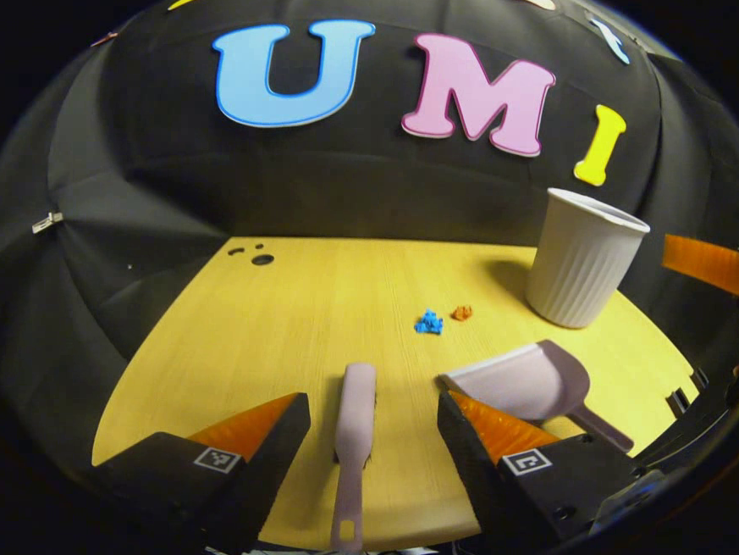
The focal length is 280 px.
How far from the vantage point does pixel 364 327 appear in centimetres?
41.7

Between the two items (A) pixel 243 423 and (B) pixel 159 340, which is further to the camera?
(B) pixel 159 340

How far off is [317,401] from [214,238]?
559mm

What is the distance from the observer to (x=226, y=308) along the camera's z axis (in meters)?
0.43

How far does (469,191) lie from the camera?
59.9cm

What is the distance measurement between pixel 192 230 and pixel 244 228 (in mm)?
146

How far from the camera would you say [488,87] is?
1.284ft

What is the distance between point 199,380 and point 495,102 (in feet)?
2.54

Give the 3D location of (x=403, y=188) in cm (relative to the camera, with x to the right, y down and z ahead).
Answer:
(7.7, -23.1, 58.5)

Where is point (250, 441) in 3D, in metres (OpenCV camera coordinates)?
(-0.052, 0.082, 0.091)

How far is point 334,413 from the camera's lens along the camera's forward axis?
276mm

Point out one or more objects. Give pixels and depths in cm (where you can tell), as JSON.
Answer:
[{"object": "pale lilac plastic broom", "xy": [354, 440]}, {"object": "yellow wooden desktop", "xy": [303, 304], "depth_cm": 45.5}]

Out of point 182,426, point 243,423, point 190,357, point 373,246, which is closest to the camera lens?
point 243,423

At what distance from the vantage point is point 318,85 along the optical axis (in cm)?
38.4

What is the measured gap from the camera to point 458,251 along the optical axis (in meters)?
0.70

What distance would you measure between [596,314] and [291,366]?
0.56 m

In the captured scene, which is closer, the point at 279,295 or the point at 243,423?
the point at 243,423

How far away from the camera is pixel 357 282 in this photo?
531 millimetres
